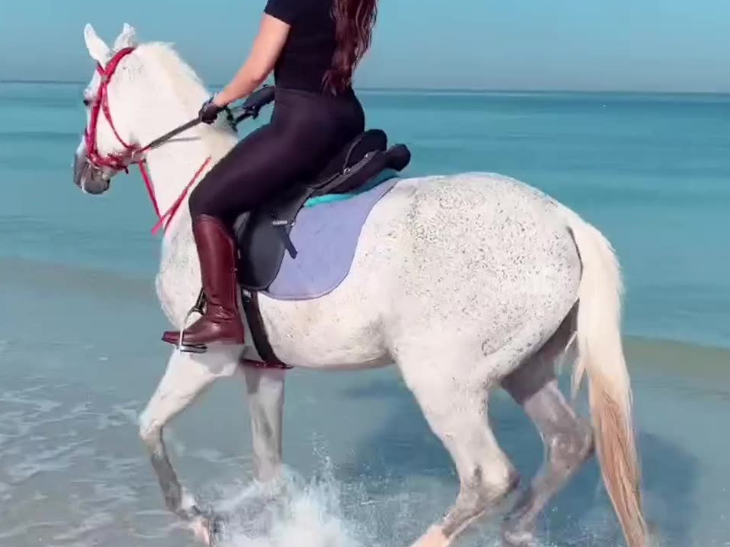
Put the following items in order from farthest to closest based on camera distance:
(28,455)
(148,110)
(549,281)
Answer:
(28,455)
(148,110)
(549,281)

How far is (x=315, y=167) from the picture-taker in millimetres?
4449

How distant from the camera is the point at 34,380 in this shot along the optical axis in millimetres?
8098

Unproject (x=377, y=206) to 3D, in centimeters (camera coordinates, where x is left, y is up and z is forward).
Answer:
(-5, 27, 433)

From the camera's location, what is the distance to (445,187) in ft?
14.2

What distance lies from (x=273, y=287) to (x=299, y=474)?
2.27m

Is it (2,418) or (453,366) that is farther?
(2,418)

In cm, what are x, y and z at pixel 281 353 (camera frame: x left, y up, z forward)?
(36, -35, 459)

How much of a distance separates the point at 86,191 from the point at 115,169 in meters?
0.24

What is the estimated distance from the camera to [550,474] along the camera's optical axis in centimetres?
468

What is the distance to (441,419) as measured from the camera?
167 inches

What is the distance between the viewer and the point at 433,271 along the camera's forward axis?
4189 millimetres

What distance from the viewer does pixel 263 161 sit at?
4322 mm

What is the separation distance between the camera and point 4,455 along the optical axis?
653 centimetres

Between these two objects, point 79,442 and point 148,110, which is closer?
point 148,110

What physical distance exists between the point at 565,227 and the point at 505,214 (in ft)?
0.81

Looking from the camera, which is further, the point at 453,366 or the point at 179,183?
the point at 179,183

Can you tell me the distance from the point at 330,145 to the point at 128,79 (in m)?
1.14

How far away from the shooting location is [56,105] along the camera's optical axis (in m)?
77.5

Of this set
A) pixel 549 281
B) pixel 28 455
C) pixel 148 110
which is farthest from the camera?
pixel 28 455

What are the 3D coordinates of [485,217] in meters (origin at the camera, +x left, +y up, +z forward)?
(-0.48, 0.22, 4.21)

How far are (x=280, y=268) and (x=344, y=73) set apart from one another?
2.77 feet

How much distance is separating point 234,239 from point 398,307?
796 mm
